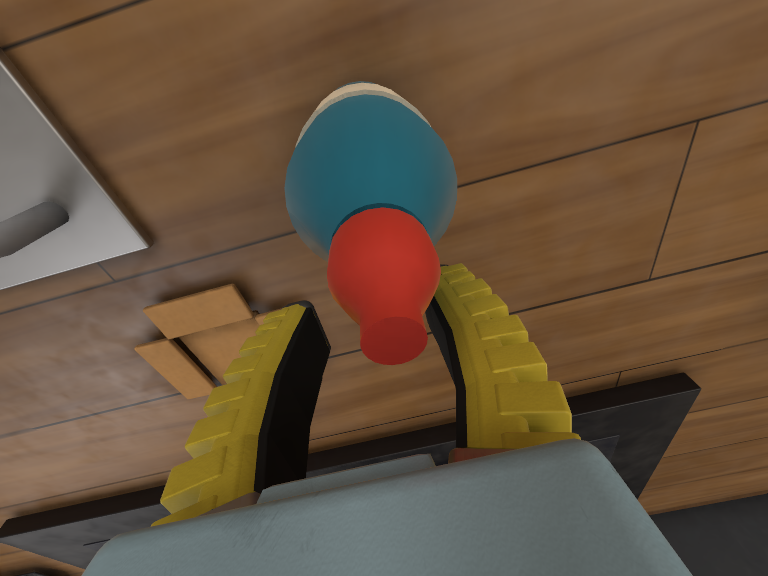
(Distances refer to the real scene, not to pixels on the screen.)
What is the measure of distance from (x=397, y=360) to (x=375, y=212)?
3.3 cm

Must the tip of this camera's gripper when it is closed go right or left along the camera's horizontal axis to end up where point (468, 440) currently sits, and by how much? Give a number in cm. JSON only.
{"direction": "right", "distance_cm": 2.2}

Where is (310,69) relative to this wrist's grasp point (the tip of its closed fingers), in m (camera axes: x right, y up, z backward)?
(-0.037, 0.139, -0.043)

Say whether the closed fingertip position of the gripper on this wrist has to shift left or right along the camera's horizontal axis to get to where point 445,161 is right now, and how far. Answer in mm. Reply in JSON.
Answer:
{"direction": "right", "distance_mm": 25}

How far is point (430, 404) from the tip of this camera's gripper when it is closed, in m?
0.286

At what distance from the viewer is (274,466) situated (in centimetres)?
7.5

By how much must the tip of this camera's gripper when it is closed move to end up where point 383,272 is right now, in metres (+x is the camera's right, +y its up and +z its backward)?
(0.005, 0.016, 0.080)

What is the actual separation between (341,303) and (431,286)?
0.76 inches

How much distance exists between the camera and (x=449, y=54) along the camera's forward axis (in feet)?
0.604

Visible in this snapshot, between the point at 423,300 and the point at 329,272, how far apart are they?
22 mm

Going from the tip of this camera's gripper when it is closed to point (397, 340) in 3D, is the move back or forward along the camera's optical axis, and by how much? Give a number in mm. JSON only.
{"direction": "back", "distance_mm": 84}

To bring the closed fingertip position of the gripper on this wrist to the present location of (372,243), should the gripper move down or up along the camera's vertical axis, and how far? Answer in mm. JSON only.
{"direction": "up", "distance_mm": 22}

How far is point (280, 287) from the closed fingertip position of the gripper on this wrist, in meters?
0.154

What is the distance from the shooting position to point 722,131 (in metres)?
0.223

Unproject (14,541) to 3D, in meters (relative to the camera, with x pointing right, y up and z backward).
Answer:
(-0.520, -0.357, -0.446)

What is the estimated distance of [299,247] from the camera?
0.248 metres

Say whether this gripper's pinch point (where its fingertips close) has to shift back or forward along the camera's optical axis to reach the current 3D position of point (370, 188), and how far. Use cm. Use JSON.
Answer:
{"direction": "back", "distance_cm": 6.1}

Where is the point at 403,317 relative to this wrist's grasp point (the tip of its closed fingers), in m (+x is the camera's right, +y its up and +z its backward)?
(0.009, 0.008, 0.087)

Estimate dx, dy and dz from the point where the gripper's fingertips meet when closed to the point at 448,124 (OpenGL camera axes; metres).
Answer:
(0.047, 0.119, -0.066)

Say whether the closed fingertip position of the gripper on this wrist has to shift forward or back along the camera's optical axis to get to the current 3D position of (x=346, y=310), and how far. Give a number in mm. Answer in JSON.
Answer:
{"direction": "back", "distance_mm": 73}
